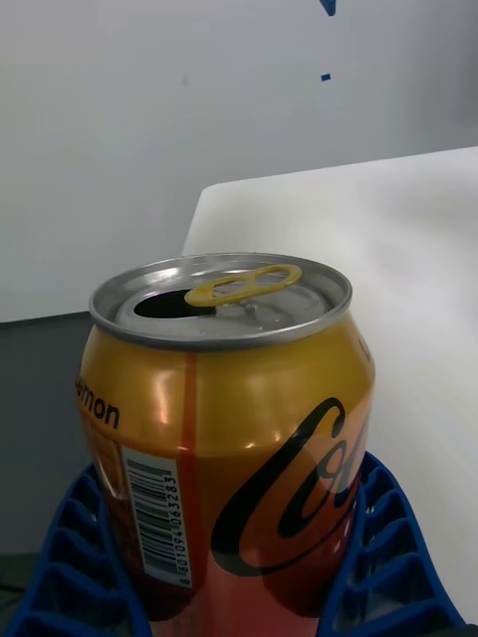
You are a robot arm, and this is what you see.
Operator: Which is farther away in this picture, pixel 256,243 or pixel 258,22?
Robot: pixel 258,22
Operator: Depth of pixel 21,169 from the viewer? I need it in centimeters. A rough figure will do.
Robot: 141 centimeters
Operator: What's the depth to pixel 36,165? I need it in centimeters. A rough figure will do.
Robot: 140 centimeters
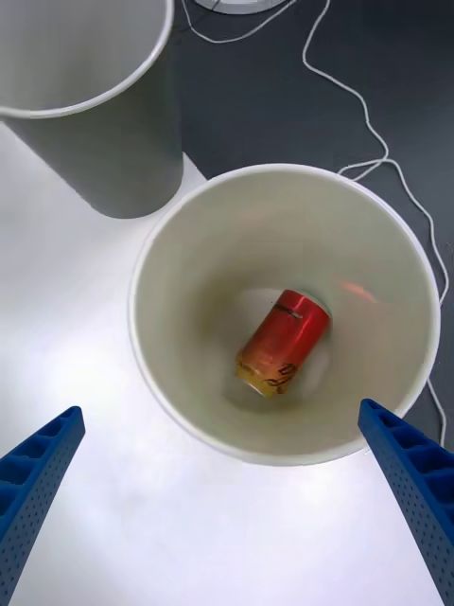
Operator: Which is farther away in this picture, the green bin at 285,436 or the can at 283,343?
Robot: the can
Operator: Depth of pixel 270,84 from the viewer? I need it in centimeters. A rough figure will do.
Robot: 64 centimeters
Operator: What's the depth to pixel 80,207? I need it in centimeters. A rough figure will do.
Robot: 55 centimeters
